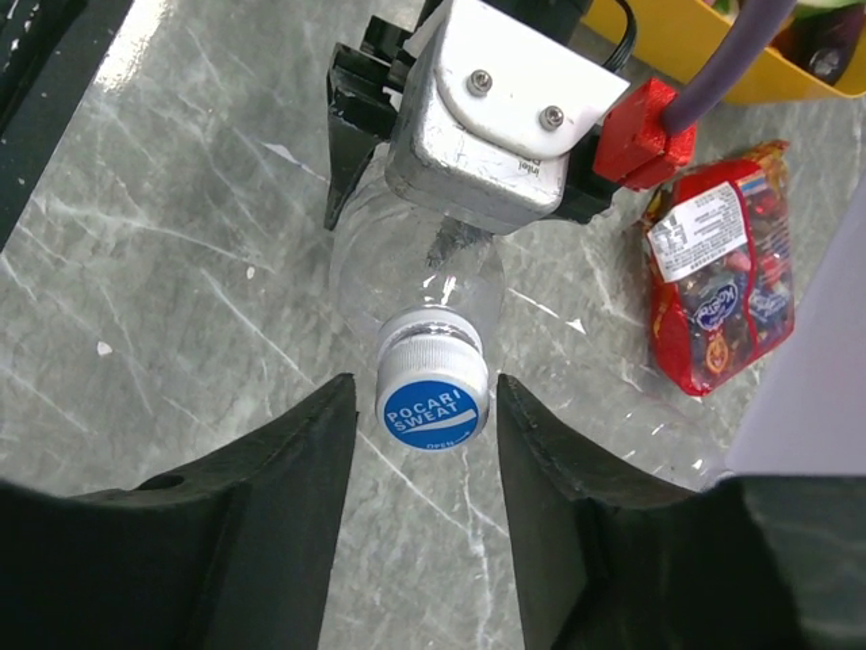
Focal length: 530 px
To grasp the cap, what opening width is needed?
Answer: approx. 2.8 cm
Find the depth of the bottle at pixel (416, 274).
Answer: approx. 16.3 cm
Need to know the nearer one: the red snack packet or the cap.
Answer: the cap
